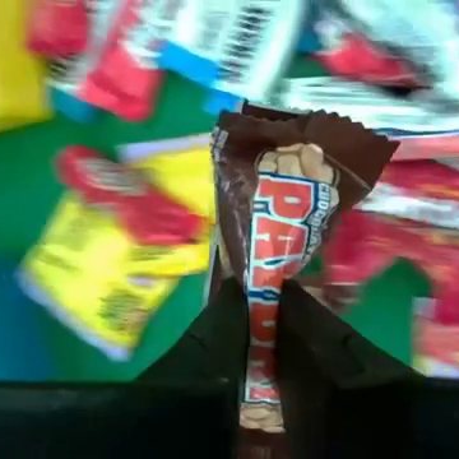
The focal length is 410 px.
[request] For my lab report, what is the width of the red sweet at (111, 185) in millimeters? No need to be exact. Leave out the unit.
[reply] 24
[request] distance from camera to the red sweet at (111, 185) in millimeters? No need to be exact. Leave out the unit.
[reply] 196
